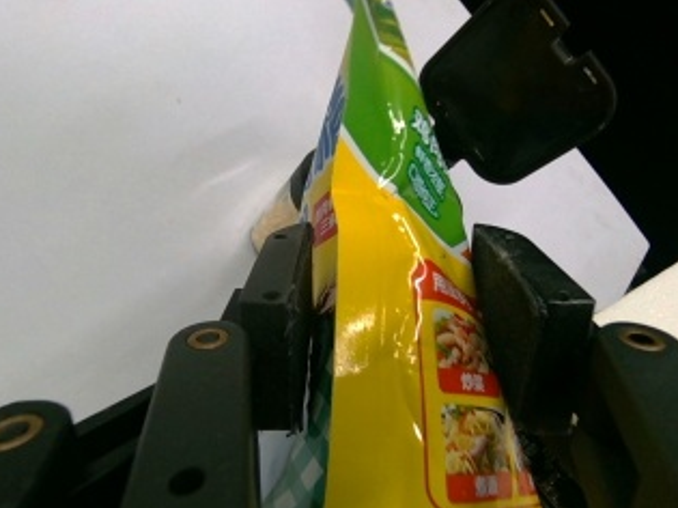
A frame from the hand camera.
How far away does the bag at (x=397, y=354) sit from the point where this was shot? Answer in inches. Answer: 3.1
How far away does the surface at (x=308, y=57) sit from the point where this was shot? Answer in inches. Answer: 13.1
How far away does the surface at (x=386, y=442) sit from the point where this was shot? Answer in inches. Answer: 2.9
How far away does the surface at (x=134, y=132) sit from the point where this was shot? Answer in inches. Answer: 10.2
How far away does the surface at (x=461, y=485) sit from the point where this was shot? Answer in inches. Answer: 2.9
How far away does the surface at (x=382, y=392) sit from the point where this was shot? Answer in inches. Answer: 3.0
